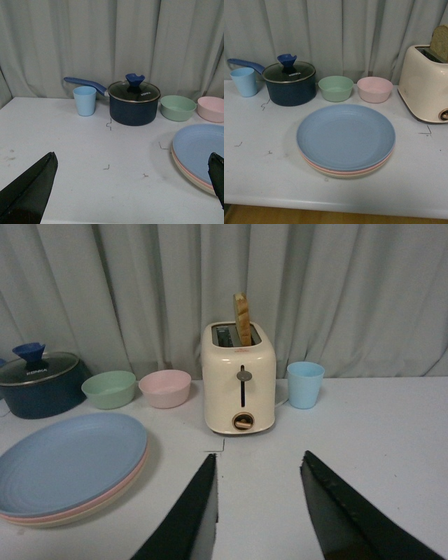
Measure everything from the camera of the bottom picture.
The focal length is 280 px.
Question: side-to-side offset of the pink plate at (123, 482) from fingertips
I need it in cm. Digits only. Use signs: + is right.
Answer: -15

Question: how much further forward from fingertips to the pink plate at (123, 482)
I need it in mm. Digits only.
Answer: 192

